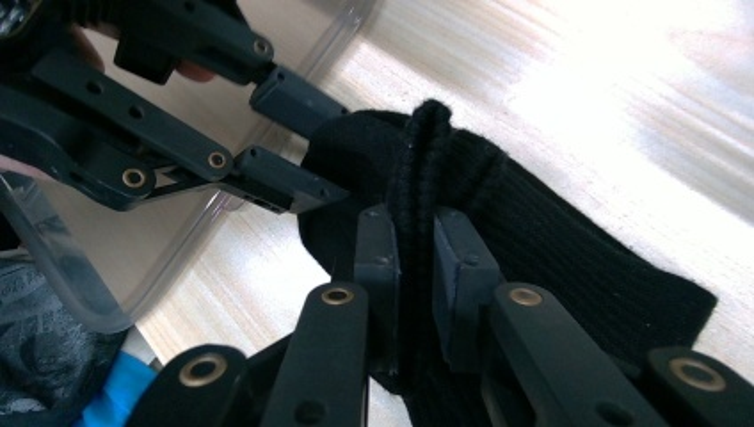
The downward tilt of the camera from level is 71 degrees.
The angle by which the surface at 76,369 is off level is 5 degrees.
